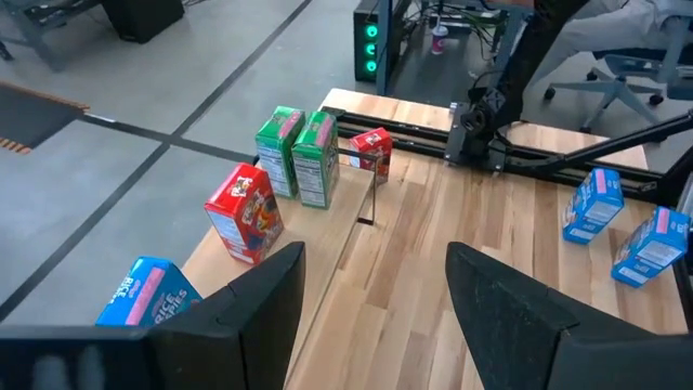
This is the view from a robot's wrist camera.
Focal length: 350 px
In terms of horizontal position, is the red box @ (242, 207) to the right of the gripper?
no
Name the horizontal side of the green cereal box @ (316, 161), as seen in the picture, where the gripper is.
right
